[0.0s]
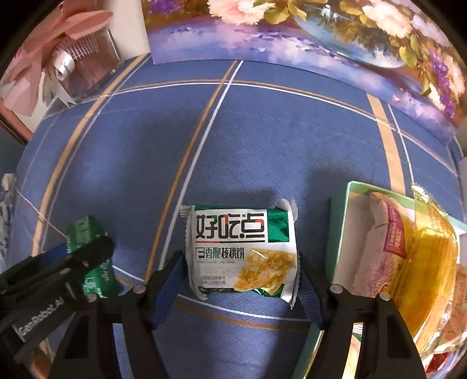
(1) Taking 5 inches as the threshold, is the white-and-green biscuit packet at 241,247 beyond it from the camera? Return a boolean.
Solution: false
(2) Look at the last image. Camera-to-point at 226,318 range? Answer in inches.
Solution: around 4.3 inches
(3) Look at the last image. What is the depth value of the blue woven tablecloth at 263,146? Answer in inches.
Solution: around 5.9 inches
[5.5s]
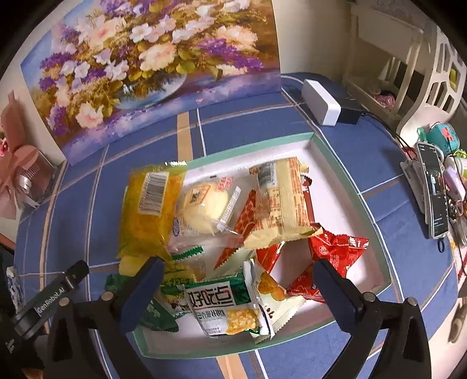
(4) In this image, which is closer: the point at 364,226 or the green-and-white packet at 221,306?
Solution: the green-and-white packet at 221,306
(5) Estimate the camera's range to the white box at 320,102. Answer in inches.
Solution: around 10.2 inches
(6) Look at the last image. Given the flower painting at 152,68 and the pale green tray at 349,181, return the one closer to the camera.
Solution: the pale green tray
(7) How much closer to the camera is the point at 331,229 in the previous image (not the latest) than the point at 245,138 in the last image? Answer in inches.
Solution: 6.5 inches
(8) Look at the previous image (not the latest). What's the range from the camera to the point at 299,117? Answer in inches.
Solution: around 6.2 inches
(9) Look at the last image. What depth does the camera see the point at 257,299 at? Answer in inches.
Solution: around 4.6 inches
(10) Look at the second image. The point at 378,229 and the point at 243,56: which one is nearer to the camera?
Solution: the point at 378,229
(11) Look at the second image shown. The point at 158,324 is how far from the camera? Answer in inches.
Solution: around 5.4 inches
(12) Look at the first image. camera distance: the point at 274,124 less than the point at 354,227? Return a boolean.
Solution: false
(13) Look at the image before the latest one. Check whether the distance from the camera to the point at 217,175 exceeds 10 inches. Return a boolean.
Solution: false
